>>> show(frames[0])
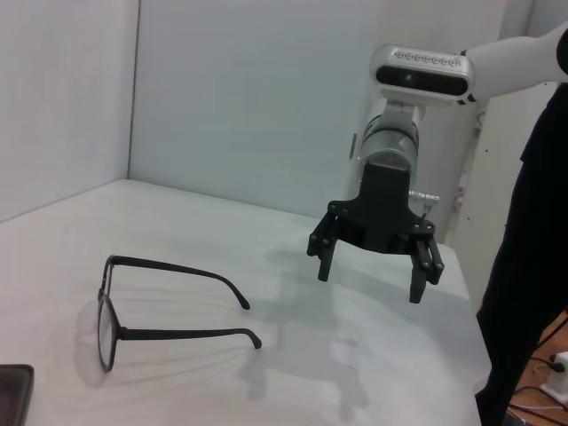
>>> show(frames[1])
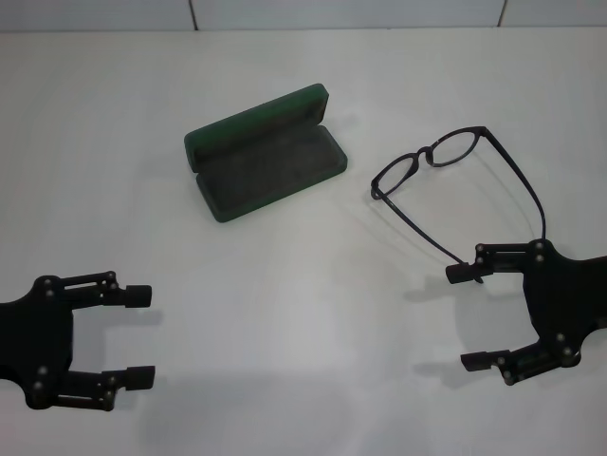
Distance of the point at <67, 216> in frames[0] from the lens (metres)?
0.745
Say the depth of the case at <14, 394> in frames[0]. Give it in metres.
0.380
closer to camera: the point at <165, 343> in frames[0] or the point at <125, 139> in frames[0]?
point at <165, 343> in frames[0]
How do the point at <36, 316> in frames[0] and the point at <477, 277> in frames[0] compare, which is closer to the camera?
point at <36, 316> in frames[0]
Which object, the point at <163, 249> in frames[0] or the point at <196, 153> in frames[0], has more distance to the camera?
point at <196, 153> in frames[0]
